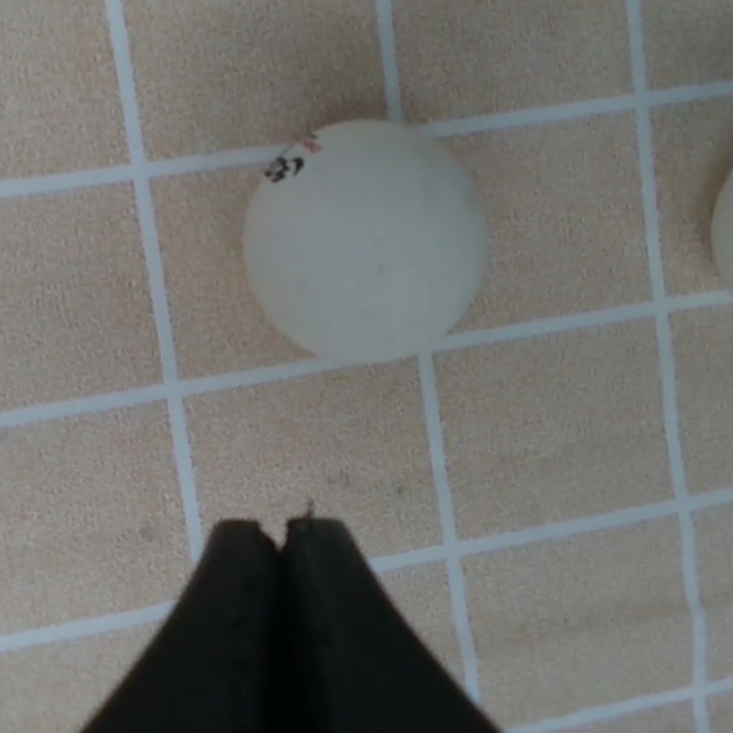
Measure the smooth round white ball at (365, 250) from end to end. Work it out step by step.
True size ≈ 3.8 cm
Edges: (365, 121), (365, 363)
Apparent size = 363 − 121 = 242 px
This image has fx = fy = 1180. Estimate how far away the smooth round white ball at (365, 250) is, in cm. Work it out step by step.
Depth = focal length × true size ÷ apparent size = 1180 × 3.8 ÷ 242 = 18.5 cm
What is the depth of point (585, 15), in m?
0.22
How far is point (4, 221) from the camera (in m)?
0.20
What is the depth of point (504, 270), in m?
0.22
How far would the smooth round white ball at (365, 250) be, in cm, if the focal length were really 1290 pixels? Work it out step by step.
Depth = focal length × true size ÷ apparent size = 1290 × 3.8 ÷ 242 = 20.3 cm
